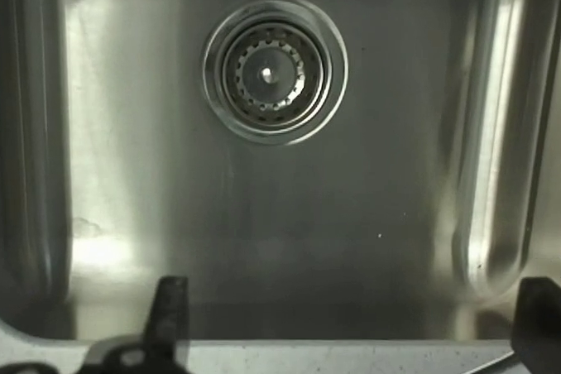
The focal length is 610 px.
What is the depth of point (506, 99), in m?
0.472
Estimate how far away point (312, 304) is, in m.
0.514
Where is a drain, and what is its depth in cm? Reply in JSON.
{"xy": [275, 59], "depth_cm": 49.5}
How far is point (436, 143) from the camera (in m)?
0.508
